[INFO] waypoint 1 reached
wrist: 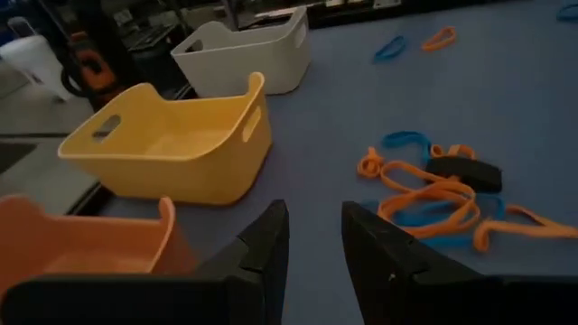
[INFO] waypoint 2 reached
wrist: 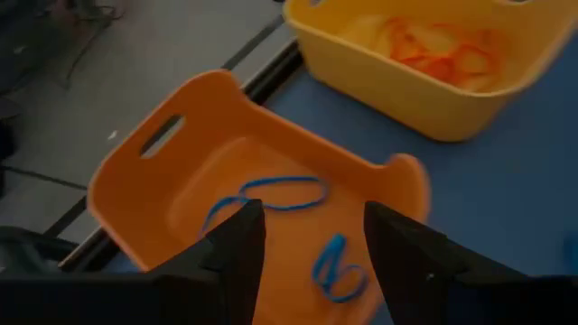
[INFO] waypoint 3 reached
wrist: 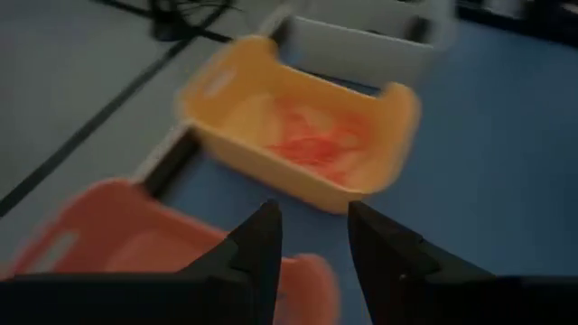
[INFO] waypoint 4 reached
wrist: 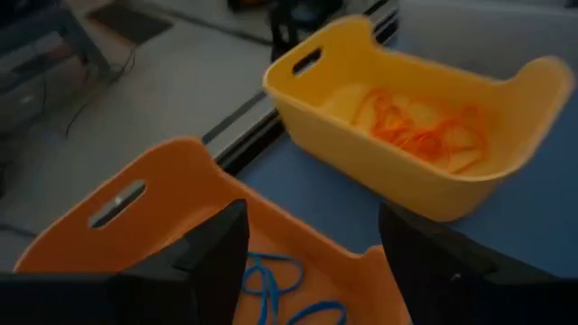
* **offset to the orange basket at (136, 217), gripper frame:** Left by 134 millimeters; down by 63 millimeters; forward by 107 millimeters
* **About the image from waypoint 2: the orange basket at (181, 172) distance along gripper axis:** 157 millimeters
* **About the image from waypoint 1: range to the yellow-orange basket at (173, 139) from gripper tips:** 348 millimeters
